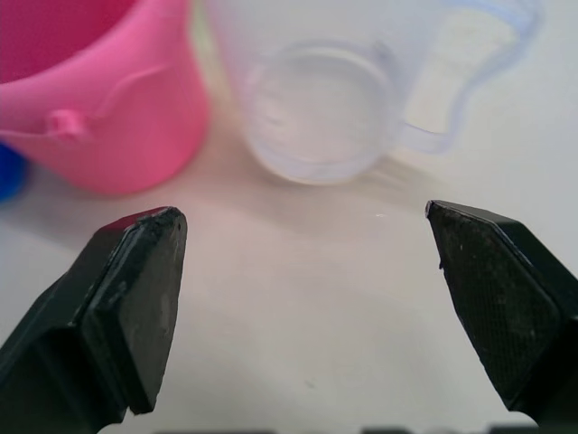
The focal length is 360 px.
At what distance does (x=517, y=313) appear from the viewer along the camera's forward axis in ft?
0.21

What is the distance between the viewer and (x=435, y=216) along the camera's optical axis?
0.322 ft

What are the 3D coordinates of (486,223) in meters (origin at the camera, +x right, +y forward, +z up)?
(0.041, 0.073, -0.002)

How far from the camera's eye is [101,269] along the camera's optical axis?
0.06 meters

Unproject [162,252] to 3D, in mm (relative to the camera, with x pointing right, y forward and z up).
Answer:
(-27, 74, -8)

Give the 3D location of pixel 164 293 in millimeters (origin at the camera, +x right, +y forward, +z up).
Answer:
(-26, 75, -17)

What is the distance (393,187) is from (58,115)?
140mm

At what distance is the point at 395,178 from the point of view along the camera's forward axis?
0.573 feet

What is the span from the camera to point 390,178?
17.5 cm

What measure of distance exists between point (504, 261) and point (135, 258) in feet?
0.23

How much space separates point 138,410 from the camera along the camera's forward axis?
6.6 cm

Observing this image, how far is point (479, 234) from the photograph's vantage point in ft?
0.24

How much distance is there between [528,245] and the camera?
6.6cm

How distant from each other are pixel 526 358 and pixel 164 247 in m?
0.07

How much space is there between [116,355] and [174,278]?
0.082 ft

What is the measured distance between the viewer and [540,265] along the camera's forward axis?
62 millimetres

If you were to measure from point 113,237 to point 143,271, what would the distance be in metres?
0.01
